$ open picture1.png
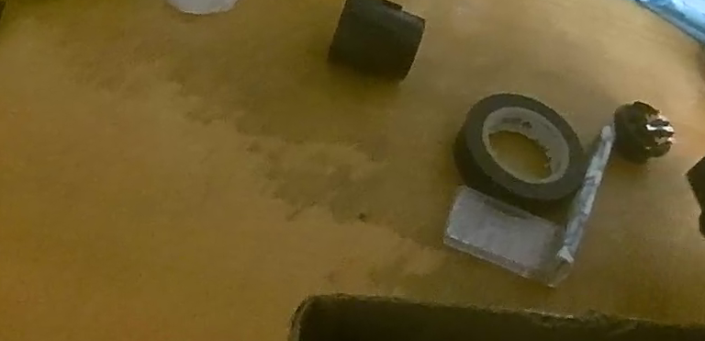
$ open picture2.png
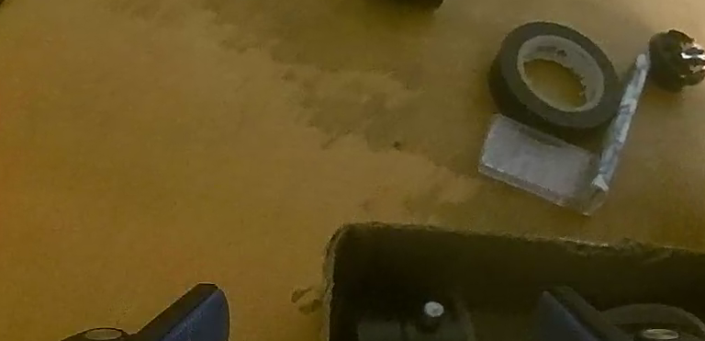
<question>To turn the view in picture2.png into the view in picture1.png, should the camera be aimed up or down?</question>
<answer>up</answer>
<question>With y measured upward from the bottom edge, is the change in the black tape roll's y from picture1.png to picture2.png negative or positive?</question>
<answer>positive</answer>
